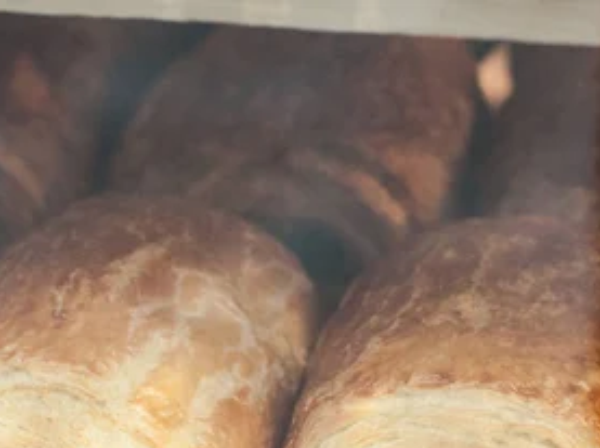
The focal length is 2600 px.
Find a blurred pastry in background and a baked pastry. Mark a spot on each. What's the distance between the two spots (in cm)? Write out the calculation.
Blurred pastry in background: at (308, 137), depth ≈ 60.6 cm
Baked pastry: at (497, 414), depth ≈ 49.0 cm
Offset across the image ≈ 7.4 cm
Depth offset = 60.6 - 49.0 = 11.6 cm
Distance = sqrt(offset across the image^2 + depth offset^2) = sqrt(7.4^2 + 11.6^2) = 13.8 cm
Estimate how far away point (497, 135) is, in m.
0.652
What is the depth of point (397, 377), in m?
0.500
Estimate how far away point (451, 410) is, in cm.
49.2
